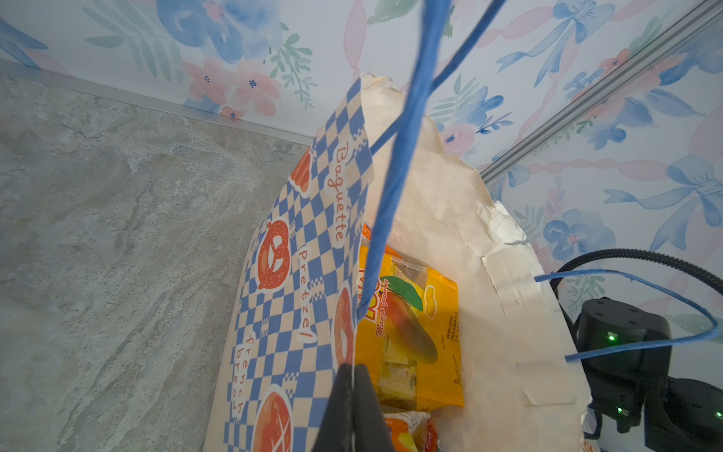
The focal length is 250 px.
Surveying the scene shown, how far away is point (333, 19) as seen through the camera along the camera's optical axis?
37.6 centimetres

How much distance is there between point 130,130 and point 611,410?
2.195ft

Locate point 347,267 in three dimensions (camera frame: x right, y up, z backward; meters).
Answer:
(-0.004, -0.015, -0.112)

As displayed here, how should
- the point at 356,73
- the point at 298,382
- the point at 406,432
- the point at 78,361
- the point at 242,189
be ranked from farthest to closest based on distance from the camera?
the point at 356,73 > the point at 242,189 > the point at 78,361 > the point at 406,432 > the point at 298,382

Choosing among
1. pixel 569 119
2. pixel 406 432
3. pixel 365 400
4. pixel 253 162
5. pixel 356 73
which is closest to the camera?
pixel 365 400

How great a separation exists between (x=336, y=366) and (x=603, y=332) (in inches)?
12.93

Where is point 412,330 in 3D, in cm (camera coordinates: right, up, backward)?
(5.9, -9.6, -26.3)

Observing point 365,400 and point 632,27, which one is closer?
point 365,400

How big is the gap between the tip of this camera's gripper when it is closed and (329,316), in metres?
0.04

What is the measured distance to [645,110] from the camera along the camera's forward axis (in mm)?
569

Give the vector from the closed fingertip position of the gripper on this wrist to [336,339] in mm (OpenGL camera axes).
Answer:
(-8, 5, -21)

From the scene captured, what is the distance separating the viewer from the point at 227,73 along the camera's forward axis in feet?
1.32

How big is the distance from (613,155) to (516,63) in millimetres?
342

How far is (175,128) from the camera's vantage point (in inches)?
15.05

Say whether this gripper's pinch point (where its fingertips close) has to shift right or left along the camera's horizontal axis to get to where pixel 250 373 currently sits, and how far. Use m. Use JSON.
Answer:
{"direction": "left", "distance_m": 0.076}

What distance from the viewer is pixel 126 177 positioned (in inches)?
12.61

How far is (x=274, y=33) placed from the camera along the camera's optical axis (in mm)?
372

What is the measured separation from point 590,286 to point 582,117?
16.17 inches

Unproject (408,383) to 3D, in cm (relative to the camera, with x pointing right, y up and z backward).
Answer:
(4.9, -13.3, -23.8)

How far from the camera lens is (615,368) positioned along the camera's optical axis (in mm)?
272

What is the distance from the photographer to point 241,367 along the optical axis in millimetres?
200

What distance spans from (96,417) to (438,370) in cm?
32.0

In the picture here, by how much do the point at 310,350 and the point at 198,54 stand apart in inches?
17.08

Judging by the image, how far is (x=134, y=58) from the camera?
1.165 ft

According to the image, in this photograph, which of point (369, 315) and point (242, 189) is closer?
point (369, 315)

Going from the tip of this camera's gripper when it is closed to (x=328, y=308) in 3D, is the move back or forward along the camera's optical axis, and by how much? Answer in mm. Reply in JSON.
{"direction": "forward", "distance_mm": 35}

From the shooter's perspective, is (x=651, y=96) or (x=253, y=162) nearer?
(x=253, y=162)
